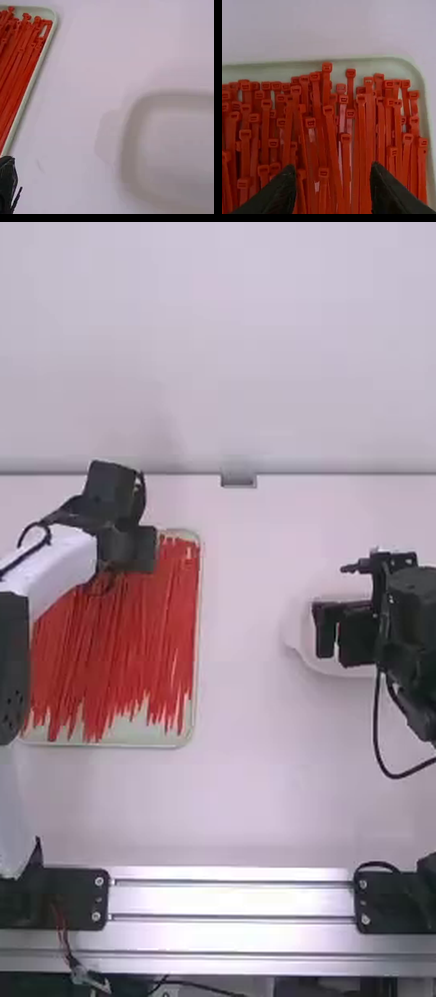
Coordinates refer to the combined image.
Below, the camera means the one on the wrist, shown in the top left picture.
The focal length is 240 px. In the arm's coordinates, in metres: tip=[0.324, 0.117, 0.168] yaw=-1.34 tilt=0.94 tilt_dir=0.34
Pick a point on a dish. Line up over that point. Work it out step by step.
Dish: at (203, 145)
Where the gripper would land: (159, 191)
Gap right in the image ≈ 0.056 m
Gap up in the image ≈ 0.050 m
Image right, in the arm's axes = (cos(yaw), sin(yaw)) = (cos(-1.34), sin(-1.34)) = (0.229, -0.973)
Image up, in the arm's axes = (-sin(yaw), cos(yaw)) = (0.973, 0.229)
Move = gap right * image right + gap up * image up = 0.056 * (0.229, -0.973) + 0.050 * (0.973, 0.229) = (0.061, -0.043) m
New position = tip + move = (0.324, 0.117) + (0.061, -0.043) = (0.385, 0.074) m
Length of the move = sqrt(0.061^2 + (-0.043)^2) = 0.075 m
Lined up to begin with (within 0.02 m)? 0.075 >= 0.02, so no
